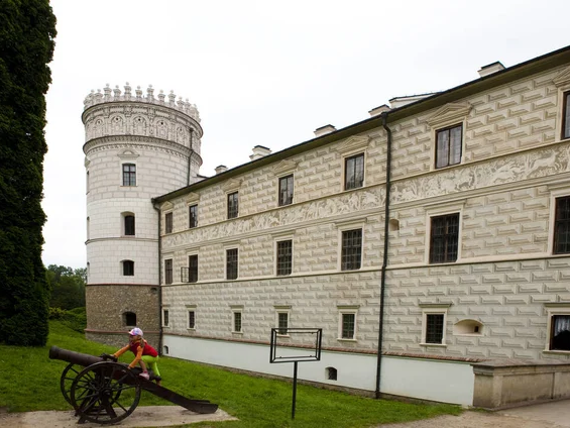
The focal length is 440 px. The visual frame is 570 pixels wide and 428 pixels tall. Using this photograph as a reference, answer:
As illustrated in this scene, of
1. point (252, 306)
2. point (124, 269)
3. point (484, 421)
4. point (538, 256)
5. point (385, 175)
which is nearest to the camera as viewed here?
point (484, 421)

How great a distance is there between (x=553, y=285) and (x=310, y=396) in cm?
752

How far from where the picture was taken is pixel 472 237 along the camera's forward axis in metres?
13.6

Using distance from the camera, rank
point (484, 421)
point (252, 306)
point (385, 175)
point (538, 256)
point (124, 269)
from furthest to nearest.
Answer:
point (124, 269)
point (252, 306)
point (385, 175)
point (538, 256)
point (484, 421)

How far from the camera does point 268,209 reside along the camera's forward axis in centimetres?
2103

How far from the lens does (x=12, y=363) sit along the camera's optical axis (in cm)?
1148

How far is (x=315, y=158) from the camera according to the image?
19017 millimetres

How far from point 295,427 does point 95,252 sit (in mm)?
24094

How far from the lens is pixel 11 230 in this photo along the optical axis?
13.9m

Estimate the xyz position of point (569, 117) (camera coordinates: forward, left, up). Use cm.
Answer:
(1192, -774, 262)

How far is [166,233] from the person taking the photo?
2840cm

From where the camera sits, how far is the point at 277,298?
20.1 m

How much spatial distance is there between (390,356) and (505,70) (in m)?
9.88

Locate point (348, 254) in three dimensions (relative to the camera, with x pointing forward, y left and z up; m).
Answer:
(17.41, -2.52, -1.62)

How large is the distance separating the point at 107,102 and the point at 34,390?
2204 centimetres

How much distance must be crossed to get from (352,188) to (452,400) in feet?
27.0

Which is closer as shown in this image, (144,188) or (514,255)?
(514,255)

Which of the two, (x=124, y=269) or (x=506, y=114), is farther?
(x=124, y=269)

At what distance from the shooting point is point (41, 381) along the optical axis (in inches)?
406

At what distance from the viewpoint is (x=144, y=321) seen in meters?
27.7

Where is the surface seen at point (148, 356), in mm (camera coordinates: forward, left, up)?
(8692, 2706, -2834)

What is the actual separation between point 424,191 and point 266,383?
28.0 feet
